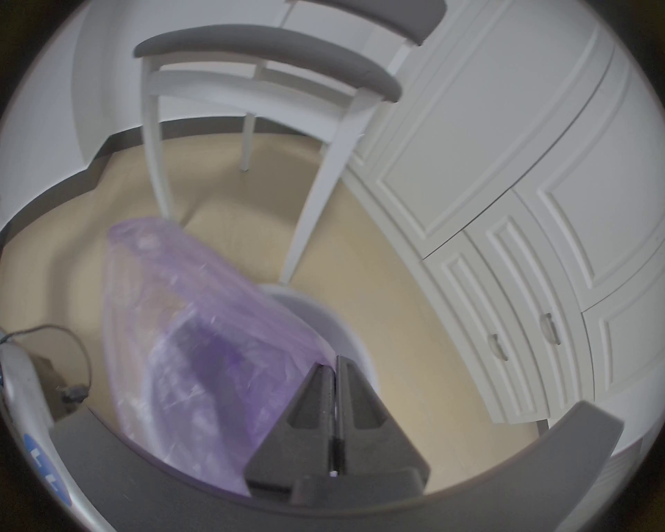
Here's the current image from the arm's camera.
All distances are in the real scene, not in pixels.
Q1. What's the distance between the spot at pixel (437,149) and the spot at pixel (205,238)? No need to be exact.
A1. It comes to 72 cm.

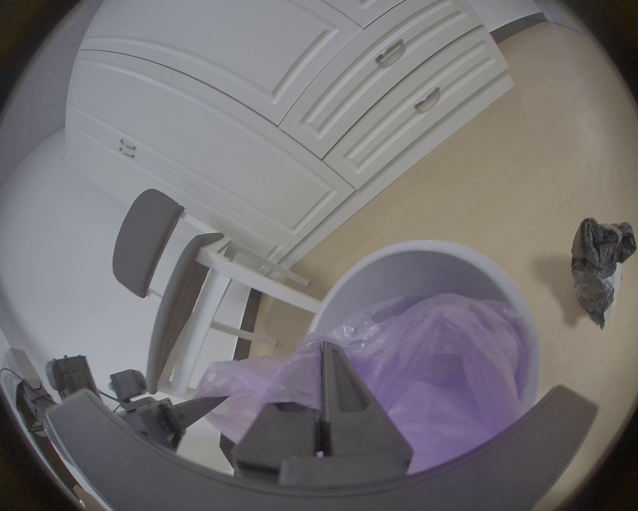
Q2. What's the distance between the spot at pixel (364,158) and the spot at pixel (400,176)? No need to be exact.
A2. It comes to 16 cm.

